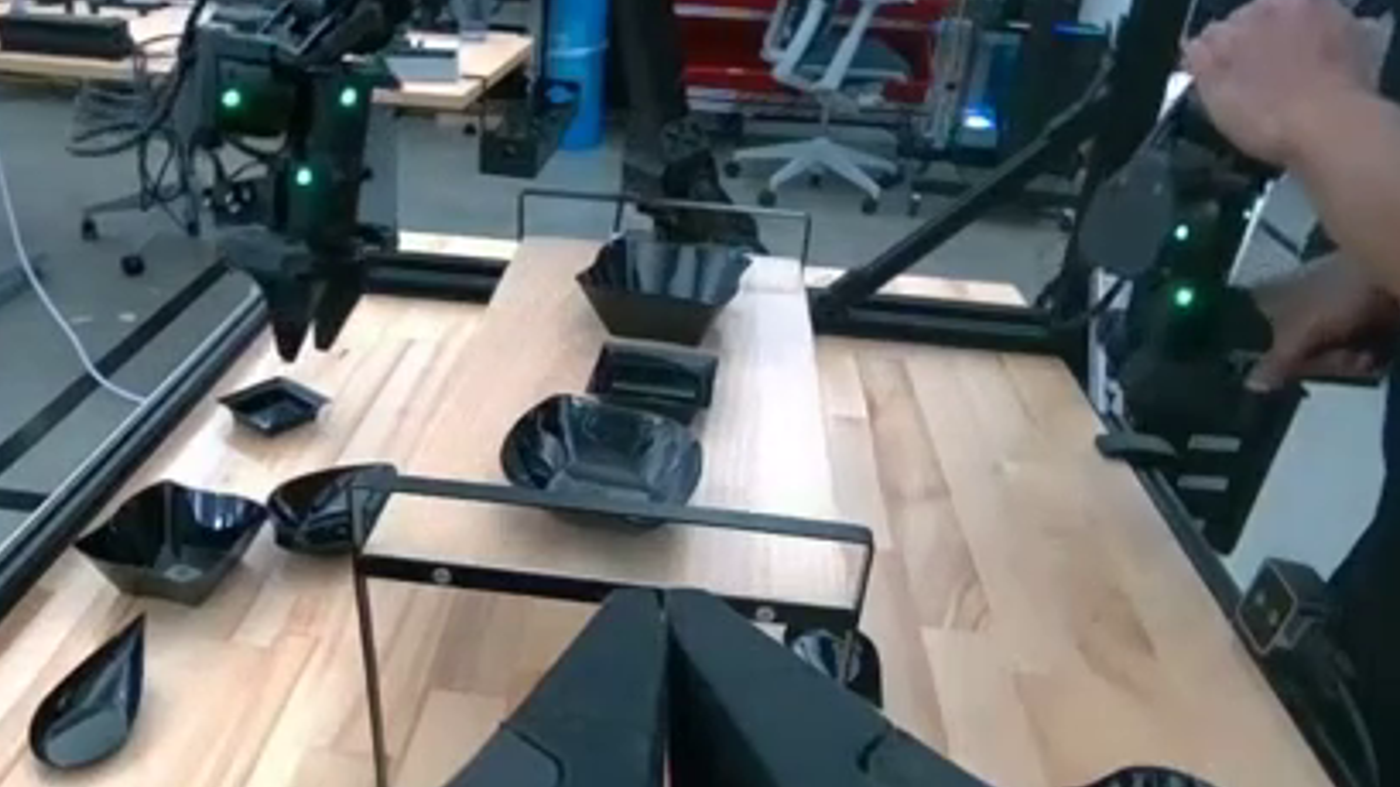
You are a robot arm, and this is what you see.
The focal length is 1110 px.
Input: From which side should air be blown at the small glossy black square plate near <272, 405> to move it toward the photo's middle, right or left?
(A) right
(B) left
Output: B
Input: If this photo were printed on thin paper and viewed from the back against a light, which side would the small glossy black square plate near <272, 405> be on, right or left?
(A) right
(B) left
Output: A
